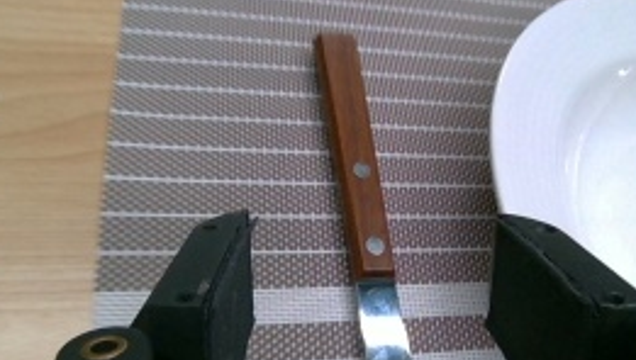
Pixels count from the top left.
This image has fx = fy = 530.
Roughly how far is the point at column 325, row 193 from the point at column 218, row 105 in the actual scene, in centimeters? A rough figure will do. 5 cm
Between the point at column 627, row 125 and the knife located at column 366, row 251, which is further from where the shot was taken? the point at column 627, row 125
Which is nearest the camera out of the point at column 23, row 334 and the striped placemat located at column 213, row 88? the point at column 23, row 334
